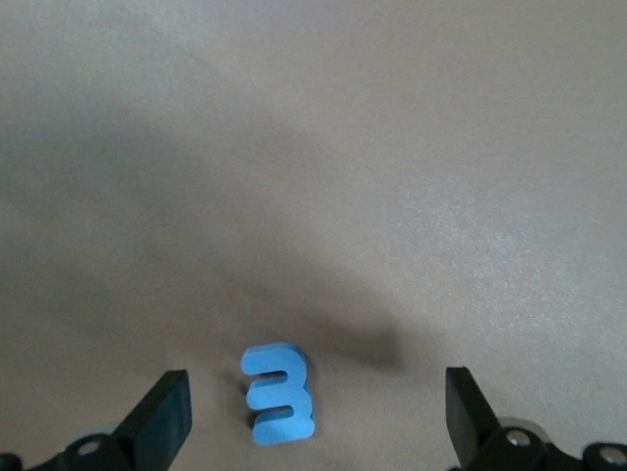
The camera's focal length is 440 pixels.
Estimate the blue letter located at (280, 395)'s real width, not how big it looks in the image. Answer in cm. Just the number.
2.4
I'm curious how long the blue letter located at (280, 395) is. Answer in cm. Just the number.
3.8
